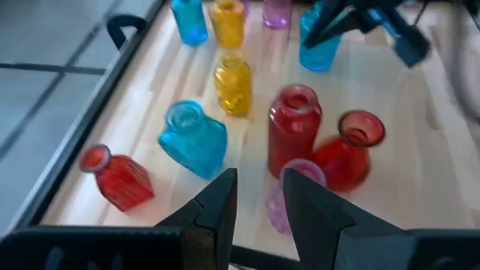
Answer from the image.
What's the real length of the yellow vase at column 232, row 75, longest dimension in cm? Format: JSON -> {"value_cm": 10.5}
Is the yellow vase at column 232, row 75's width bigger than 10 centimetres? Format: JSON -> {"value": false}
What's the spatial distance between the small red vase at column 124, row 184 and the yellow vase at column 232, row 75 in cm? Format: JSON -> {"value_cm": 21.3}
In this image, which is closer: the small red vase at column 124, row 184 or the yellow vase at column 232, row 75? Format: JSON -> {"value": "small red vase"}
